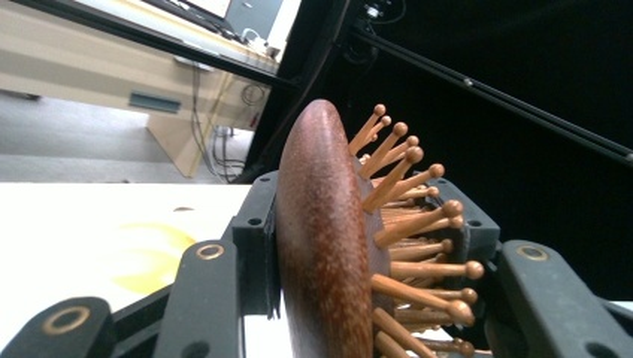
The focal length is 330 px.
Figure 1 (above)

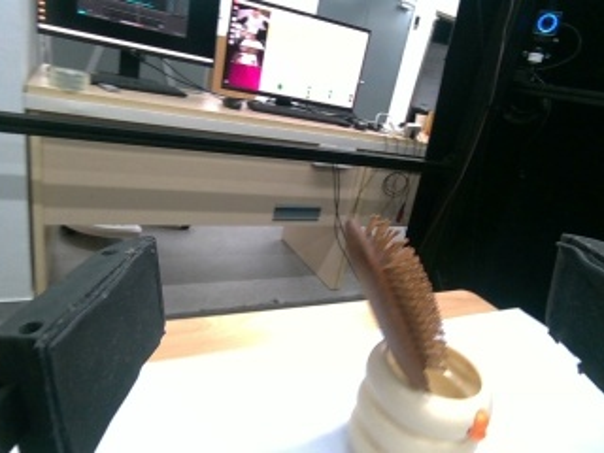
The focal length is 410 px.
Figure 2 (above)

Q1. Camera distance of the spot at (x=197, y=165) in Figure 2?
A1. It's roughly 56.1 inches from the lens.

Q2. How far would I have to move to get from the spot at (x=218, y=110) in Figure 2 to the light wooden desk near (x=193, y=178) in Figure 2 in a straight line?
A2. They're about 9.8 inches apart.

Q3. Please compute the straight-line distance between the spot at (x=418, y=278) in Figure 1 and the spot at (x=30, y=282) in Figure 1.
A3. ~13.4 inches

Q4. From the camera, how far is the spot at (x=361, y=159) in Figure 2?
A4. The depth is 51.5 inches.

